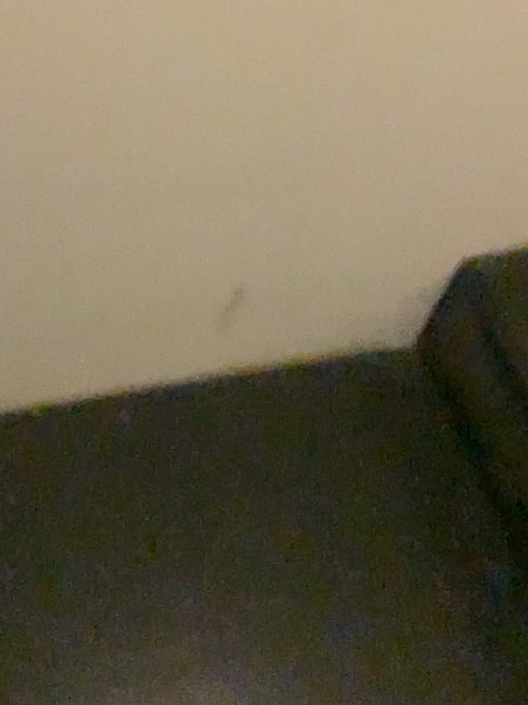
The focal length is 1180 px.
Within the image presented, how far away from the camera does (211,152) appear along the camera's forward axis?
3.41 ft

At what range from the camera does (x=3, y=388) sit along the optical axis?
50.4 inches

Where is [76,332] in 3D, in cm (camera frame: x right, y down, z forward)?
(-20, -2, 123)

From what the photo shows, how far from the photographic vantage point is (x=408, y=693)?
1.25 metres

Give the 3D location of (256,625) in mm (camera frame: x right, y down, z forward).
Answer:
(-9, 282, 1253)

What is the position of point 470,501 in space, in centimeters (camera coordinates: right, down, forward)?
(24, 17, 139)

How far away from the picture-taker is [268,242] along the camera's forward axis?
46.9 inches

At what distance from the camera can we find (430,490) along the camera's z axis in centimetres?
139

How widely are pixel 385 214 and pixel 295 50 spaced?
293mm

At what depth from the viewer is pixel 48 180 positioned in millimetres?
1002

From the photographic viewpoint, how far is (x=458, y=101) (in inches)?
43.0

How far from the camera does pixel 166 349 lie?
131 cm

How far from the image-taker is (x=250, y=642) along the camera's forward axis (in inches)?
48.9
